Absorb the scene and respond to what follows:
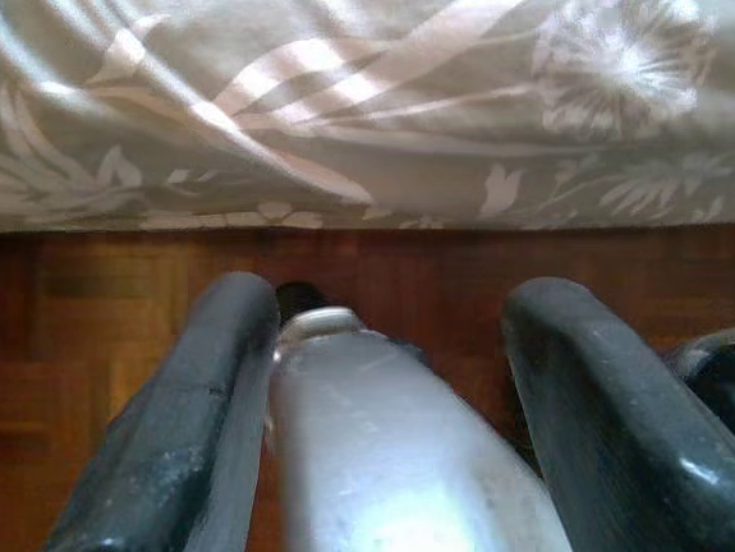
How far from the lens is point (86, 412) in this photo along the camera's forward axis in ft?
2.025

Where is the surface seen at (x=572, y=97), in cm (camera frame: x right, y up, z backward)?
(9.6, 8.4, -24.3)

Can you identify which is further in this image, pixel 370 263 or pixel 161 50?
pixel 370 263

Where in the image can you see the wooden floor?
(96,288)

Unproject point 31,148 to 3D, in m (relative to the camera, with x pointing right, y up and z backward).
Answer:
(-0.157, 0.059, -0.233)

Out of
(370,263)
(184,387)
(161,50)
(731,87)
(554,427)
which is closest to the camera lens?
(184,387)

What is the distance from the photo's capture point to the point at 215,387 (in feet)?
0.208

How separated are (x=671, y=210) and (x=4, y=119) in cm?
40.1

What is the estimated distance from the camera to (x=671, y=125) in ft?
0.850

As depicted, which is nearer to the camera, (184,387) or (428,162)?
(184,387)

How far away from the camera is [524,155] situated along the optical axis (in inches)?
10.46

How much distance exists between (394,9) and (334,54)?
32 millimetres

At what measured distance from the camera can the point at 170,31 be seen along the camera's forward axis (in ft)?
0.687

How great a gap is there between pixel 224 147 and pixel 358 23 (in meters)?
0.082

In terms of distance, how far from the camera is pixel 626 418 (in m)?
0.063

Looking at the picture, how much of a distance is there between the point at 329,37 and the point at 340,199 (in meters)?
0.087

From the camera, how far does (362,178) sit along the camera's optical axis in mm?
268

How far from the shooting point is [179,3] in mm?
207
